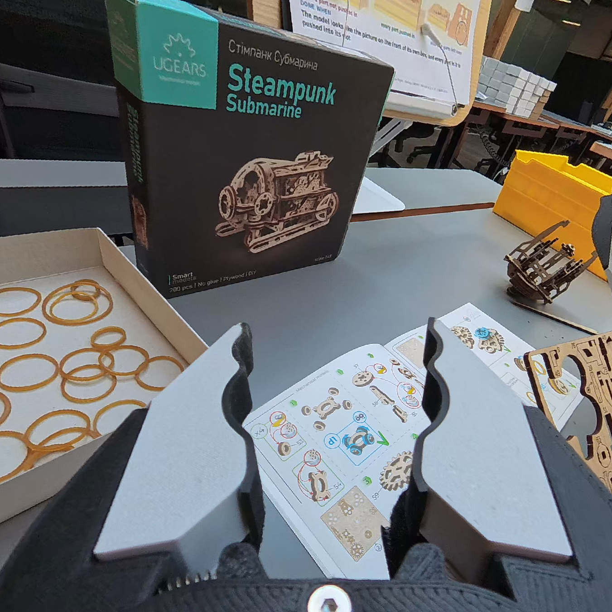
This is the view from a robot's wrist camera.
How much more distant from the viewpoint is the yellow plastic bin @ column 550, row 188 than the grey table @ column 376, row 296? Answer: 22.0 centimeters.
